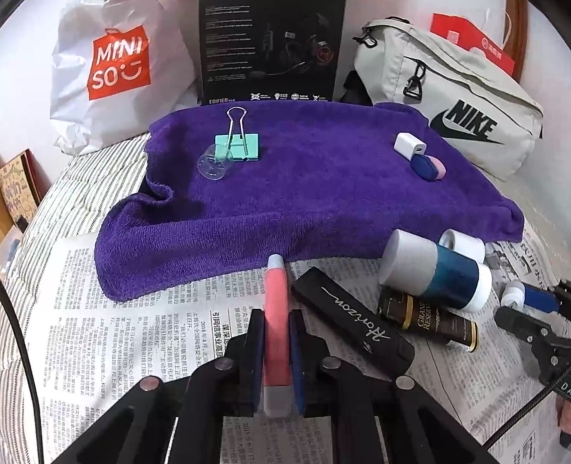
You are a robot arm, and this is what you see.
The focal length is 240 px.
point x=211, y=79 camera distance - 30.0 centimeters
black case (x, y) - x=351, y=328
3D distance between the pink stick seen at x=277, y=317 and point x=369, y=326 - 4.9 centimeters
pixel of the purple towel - x=318, y=187
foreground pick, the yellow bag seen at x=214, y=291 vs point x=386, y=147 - no yellow bag in this image
